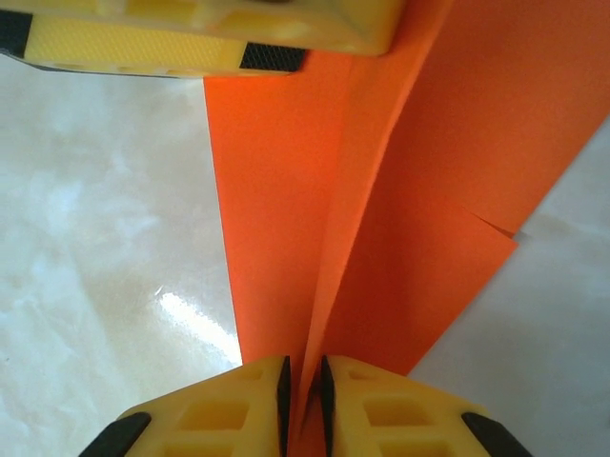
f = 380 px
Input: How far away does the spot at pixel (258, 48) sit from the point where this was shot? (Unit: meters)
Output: 0.094 m
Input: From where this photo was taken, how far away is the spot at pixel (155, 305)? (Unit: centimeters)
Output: 11.0 cm
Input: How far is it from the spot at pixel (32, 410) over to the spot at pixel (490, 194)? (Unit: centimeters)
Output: 15.1 cm
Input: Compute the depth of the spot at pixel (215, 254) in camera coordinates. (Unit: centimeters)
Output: 10.5 cm
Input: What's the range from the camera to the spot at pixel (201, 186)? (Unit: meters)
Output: 0.107 m
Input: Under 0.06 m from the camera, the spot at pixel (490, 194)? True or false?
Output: false
